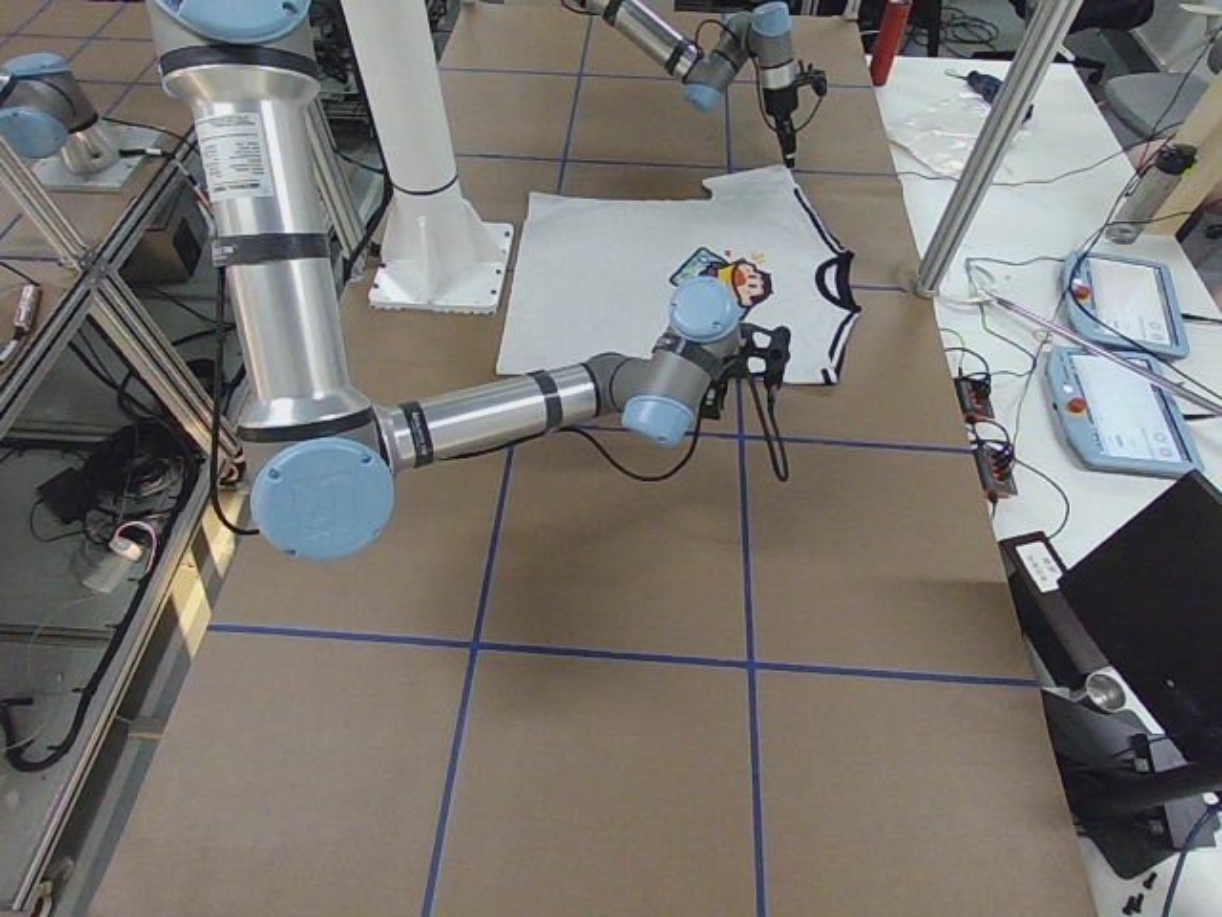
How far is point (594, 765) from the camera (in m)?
0.931
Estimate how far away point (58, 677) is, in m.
1.713
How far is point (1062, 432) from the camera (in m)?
1.356
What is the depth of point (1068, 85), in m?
2.122
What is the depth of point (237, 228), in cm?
57.0
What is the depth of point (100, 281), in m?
1.564
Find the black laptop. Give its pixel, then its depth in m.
(1125, 640), 0.933 m
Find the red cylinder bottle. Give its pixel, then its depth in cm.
(892, 31), 199.8 cm
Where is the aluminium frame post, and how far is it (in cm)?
(995, 142), 115.8 cm
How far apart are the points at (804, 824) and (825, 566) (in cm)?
36.5
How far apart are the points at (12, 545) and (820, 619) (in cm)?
212.2
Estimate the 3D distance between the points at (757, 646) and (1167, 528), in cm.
51.9
